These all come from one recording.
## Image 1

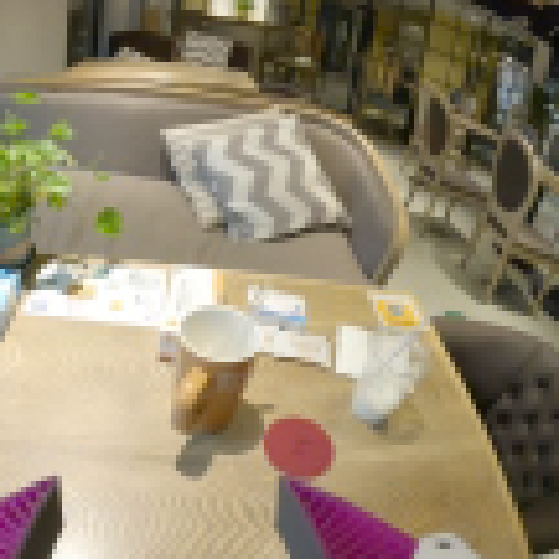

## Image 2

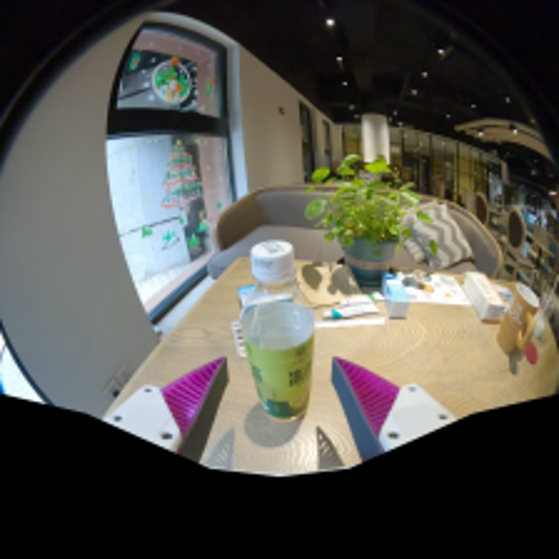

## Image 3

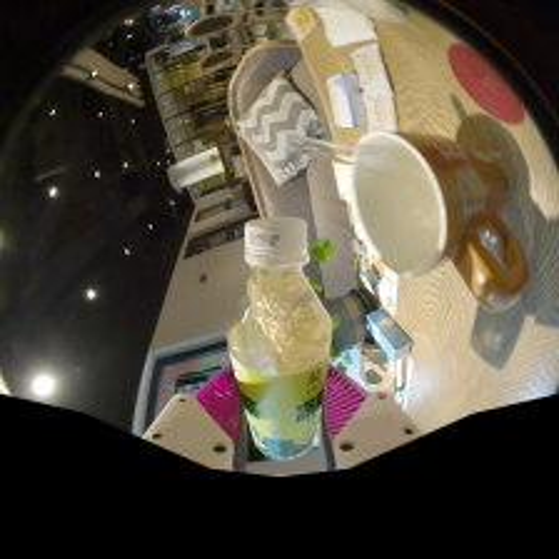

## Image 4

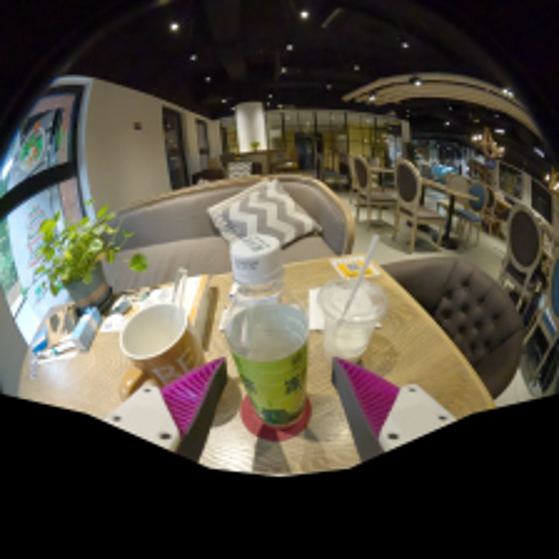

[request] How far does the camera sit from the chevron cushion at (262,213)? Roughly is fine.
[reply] 4 feet
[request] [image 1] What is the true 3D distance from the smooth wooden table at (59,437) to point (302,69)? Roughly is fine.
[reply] 17 feet
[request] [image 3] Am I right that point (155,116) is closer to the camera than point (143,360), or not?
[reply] no
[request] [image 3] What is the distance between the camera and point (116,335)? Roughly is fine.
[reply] 6 feet
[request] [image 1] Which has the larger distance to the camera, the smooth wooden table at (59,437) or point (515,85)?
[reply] point (515,85)
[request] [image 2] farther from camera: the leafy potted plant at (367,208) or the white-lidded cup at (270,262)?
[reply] the leafy potted plant
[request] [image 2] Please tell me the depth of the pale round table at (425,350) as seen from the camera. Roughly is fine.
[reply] 1 foot
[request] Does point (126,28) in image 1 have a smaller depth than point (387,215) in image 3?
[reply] no
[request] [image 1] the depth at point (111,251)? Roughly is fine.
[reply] 4 feet
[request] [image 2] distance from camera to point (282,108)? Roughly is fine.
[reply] 7 feet
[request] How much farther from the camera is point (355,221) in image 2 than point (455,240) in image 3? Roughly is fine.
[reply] 1 foot
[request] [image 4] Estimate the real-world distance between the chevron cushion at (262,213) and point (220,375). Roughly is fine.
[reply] 3 feet
